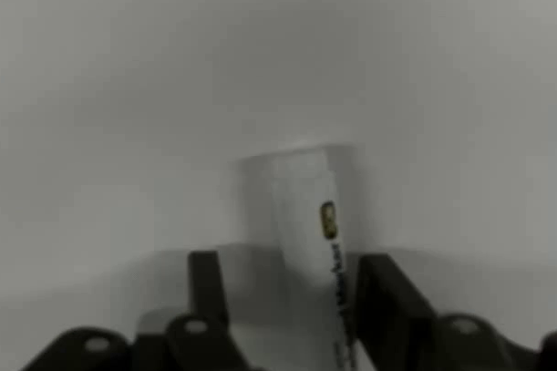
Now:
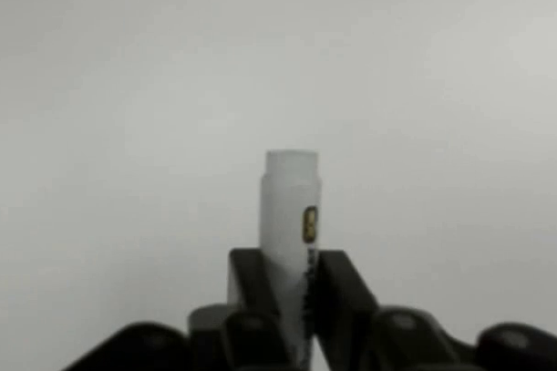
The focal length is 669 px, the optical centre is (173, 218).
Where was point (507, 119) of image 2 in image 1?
out of view
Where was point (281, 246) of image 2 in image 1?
moved
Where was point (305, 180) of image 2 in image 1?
moved
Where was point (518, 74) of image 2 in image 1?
out of view
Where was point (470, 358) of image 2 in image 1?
on the gripper
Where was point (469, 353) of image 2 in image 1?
on the gripper
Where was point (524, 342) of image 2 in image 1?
on the gripper
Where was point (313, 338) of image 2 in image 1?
on the gripper
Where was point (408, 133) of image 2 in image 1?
out of view
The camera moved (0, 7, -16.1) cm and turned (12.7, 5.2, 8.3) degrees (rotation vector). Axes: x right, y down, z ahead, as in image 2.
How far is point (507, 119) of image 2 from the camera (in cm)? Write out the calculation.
In image 1: out of view, so can't triangulate
Estimated depth ≈ 34.5 cm
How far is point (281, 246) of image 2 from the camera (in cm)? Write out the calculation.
In image 1: it moved, so can't triangulate
Estimated depth ≈ 16.0 cm
